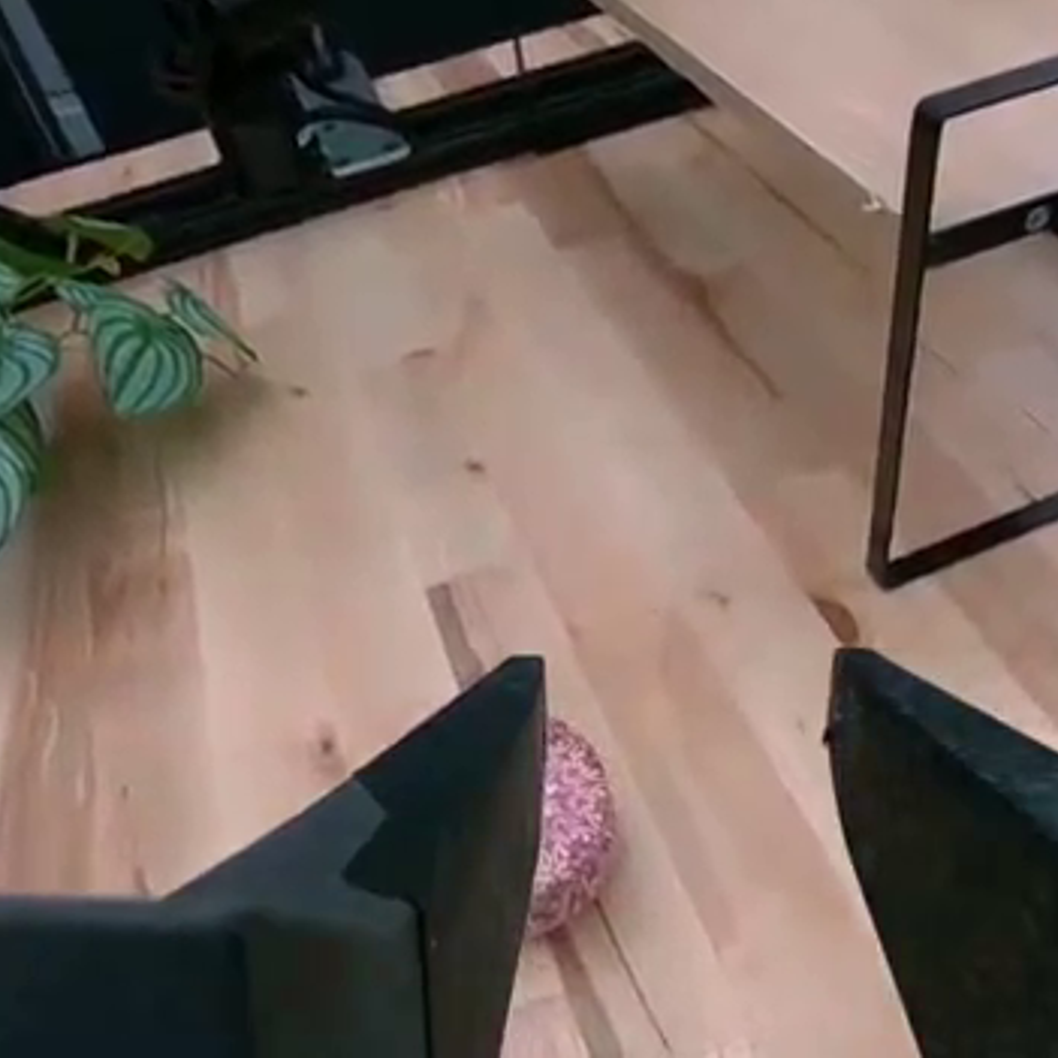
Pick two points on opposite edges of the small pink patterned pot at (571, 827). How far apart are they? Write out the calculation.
Physical size ≈ 5.2 cm
Opposite edges: (567, 924), (584, 737)
Size in the image = √((584 - 567)² + (924 - 737)²) = 188 px
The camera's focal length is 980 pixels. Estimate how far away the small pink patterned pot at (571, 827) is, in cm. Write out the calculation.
Depth = focal length × physical size / size in the image = 980 × 5.2 / 188 = 27.1 cm
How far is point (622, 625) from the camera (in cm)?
36.7
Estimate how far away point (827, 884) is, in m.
0.291
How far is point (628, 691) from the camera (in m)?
0.347
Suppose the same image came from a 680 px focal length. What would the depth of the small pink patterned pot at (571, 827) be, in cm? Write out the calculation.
Depth = focal length × physical size / size in the image = 680 × 5.2 / 188 = 18.8 cm
